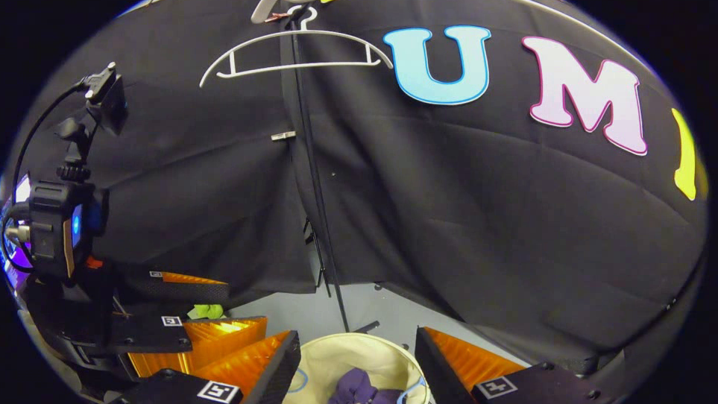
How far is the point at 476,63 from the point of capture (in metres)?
0.439

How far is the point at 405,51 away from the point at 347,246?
883 millimetres

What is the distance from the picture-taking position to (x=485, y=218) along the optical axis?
1.955 ft

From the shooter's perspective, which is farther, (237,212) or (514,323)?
(237,212)

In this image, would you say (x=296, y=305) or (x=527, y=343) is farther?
(x=296, y=305)

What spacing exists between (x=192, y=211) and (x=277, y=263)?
0.515m

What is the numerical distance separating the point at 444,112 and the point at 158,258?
1100 millimetres

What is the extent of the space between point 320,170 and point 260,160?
0.226 metres

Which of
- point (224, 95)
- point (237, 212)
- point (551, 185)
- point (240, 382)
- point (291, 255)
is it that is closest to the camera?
point (240, 382)

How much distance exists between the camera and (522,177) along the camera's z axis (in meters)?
0.488

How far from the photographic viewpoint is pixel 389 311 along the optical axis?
0.989 metres

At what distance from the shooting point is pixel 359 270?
3.658ft

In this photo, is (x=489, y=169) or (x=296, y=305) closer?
(x=489, y=169)

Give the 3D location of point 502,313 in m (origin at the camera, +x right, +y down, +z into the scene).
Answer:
(0.506, 0.418, 0.632)

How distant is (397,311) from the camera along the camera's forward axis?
3.211ft

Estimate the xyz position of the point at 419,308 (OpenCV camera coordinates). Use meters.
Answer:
(0.281, 0.541, 0.962)

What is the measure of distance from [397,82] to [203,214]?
81.2 centimetres

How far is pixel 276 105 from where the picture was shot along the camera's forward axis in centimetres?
79.9

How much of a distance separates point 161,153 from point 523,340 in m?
1.484

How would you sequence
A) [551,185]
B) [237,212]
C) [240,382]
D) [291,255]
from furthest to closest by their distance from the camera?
[291,255], [237,212], [551,185], [240,382]

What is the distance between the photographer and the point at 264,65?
0.684 metres

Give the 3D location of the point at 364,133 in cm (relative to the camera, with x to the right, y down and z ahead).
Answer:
(1.7, -24.4, 71.5)

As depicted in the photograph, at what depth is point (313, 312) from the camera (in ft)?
3.602
